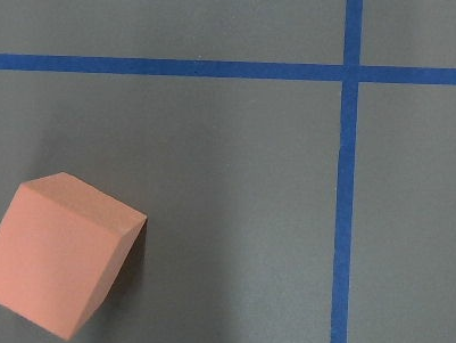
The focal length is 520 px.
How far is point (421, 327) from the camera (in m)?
0.33
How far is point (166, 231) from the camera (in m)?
0.33
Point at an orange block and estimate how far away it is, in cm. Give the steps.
Location: (63, 242)
Opposite edges: (23, 316), (90, 187)
Span in pixels = √((90 − 23)² + (316 − 187)²) = 145 px
True span ≈ 8.0 cm
Depth = focal length × true span / span in pixels = 520 × 8.0 / 145 = 28.7 cm
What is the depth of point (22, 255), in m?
0.27
